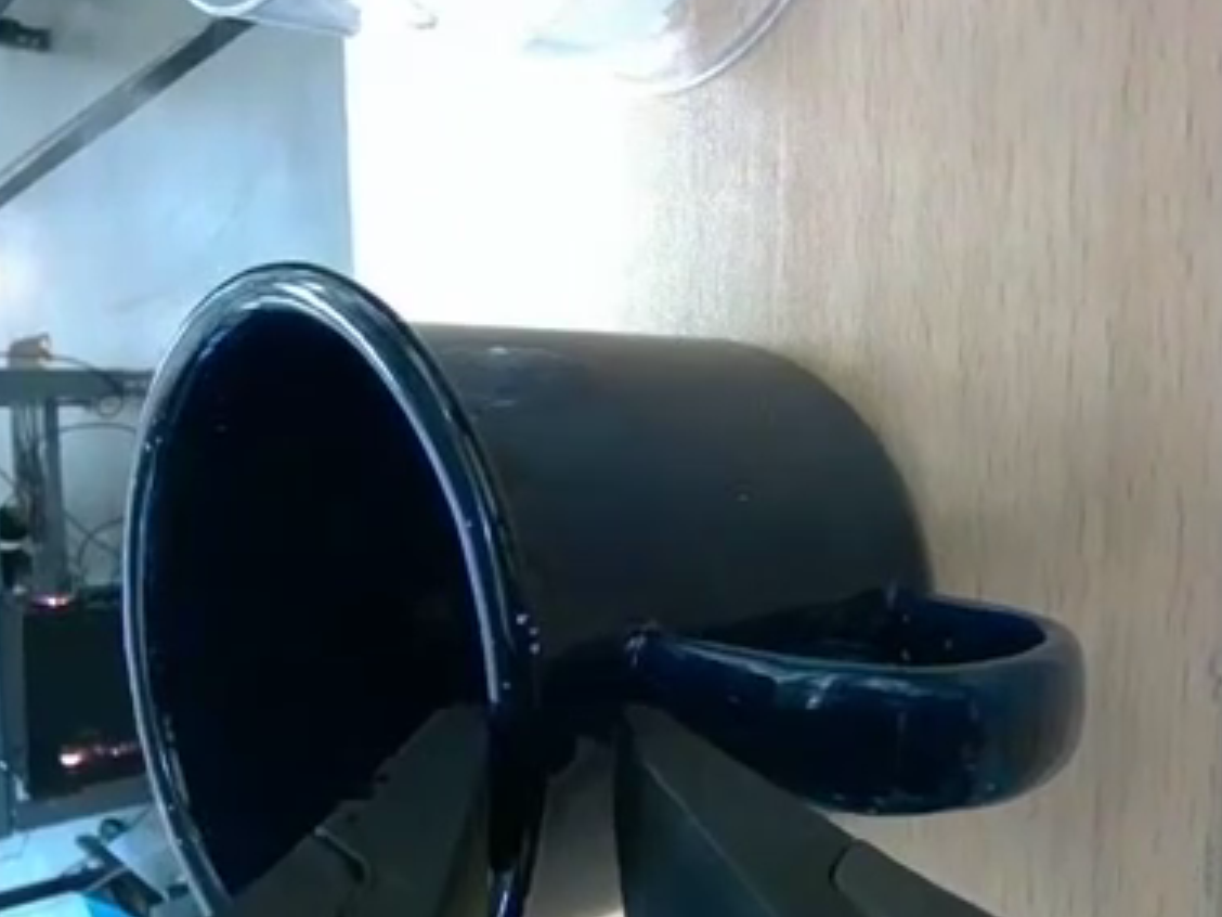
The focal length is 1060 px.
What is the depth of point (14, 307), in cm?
368.1
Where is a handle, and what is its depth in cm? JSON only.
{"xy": [895, 697], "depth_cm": 10.0}
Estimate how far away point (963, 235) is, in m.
0.138
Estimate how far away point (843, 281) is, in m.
0.151
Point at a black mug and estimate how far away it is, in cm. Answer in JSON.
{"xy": [524, 521], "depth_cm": 11.3}
